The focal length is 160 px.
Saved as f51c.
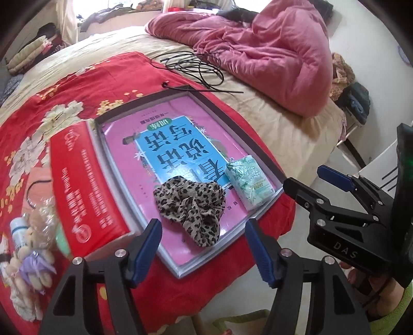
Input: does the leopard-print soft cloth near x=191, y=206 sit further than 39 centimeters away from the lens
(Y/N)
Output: N
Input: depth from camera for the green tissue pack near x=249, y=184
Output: The camera is separated from the green tissue pack near x=249, y=184 by 22.6 centimeters.
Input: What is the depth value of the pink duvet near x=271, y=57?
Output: Along the camera's viewing axis, the pink duvet near x=271, y=57 is 34.3 centimeters out.
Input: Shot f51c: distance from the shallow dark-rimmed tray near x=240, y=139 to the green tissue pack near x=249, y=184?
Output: The distance separating the shallow dark-rimmed tray near x=240, y=139 and the green tissue pack near x=249, y=184 is roughly 10.7 centimeters.
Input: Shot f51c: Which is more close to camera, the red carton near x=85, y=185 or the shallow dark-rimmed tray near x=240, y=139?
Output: Of the red carton near x=85, y=185 and the shallow dark-rimmed tray near x=240, y=139, the lower depth value goes to the red carton.
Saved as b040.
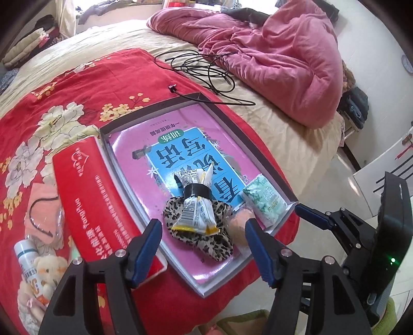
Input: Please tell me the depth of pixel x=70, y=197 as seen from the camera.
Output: Pixel x=70, y=197 is at a depth of 11.9 centimeters.
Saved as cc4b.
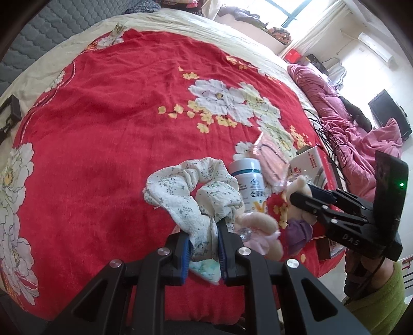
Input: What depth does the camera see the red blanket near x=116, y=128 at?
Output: The estimated depth of the red blanket near x=116, y=128 from the camera is 19.6 centimeters.
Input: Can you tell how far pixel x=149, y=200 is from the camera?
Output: The distance from the camera to pixel x=149, y=200 is 10.0 centimeters.
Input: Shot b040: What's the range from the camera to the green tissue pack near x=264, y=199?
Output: The green tissue pack near x=264, y=199 lies at roughly 23.5 centimeters from the camera.
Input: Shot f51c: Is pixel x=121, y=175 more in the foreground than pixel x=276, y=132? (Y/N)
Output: Y
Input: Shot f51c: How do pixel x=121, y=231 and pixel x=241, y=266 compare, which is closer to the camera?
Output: Out of pixel x=121, y=231 and pixel x=241, y=266, closest to the camera is pixel x=121, y=231.
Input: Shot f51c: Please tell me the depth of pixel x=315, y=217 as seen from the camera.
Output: The z-distance from the camera to pixel x=315, y=217 is 9.5 centimeters.
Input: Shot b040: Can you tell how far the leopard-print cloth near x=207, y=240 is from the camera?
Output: The camera is separated from the leopard-print cloth near x=207, y=240 by 18.9 centimeters.
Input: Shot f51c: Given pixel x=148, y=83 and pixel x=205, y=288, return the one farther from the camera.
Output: Of the two, pixel x=148, y=83 and pixel x=205, y=288, the farther is pixel x=148, y=83.
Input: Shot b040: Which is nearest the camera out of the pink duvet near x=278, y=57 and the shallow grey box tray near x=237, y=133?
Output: Between the pink duvet near x=278, y=57 and the shallow grey box tray near x=237, y=133, the lens is nearest to the shallow grey box tray.
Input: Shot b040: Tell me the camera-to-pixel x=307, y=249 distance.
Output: Pixel x=307, y=249 sits 81.7 centimeters from the camera.
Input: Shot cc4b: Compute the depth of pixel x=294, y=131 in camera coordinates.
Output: The camera is separated from pixel x=294, y=131 by 43.7 centimeters.
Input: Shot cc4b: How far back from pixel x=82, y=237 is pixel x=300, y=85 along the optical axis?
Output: How much farther pixel x=300, y=85 is than pixel x=82, y=237 from the camera: 70.1 centimeters.
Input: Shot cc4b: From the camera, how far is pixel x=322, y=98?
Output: Pixel x=322, y=98 appears at a camera distance of 70.9 centimeters.
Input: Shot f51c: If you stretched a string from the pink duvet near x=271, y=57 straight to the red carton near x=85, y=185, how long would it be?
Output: The actual distance between the pink duvet near x=271, y=57 and the red carton near x=85, y=185 is close to 54.7 centimeters.
